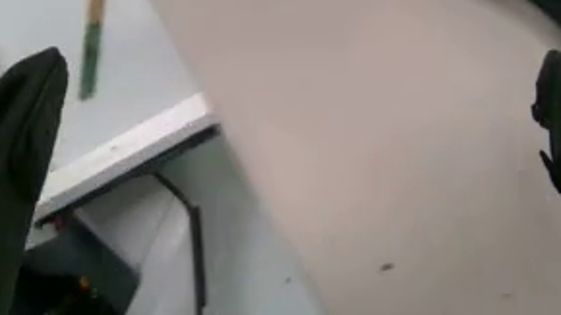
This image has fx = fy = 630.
For this image, determine the depth of the spot at pixel [86, 296].
Answer:
approximately 85.2 cm
Depth check: which is nearer the camera, the spot at pixel [509, 263] or the spot at pixel [223, 176]?
Answer:
the spot at pixel [509, 263]
how far apart the spot at pixel [86, 296] and the spot at pixel [509, 263]
Answer:
approximately 73.5 cm
what is distance of the spot at pixel [380, 186] to the camera
Answer:
approximately 21.3 cm
How far into the scene is the spot at pixel [459, 207], counting from the camera?
Answer:
approximately 21.6 cm
please estimate depth for the spot at pixel [395, 225]
Answer:
approximately 21.4 cm
